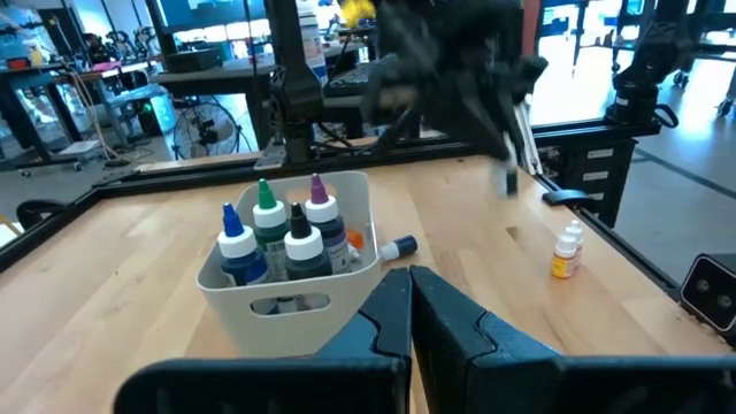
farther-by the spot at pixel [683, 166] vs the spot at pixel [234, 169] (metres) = 1.75
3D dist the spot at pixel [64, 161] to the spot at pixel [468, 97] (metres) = 4.56
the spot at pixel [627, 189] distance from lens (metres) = 2.25
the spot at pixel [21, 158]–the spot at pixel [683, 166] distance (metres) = 5.60
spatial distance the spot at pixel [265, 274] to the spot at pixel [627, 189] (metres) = 2.55
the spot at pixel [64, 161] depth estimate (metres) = 3.63
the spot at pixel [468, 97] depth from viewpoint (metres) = 0.30
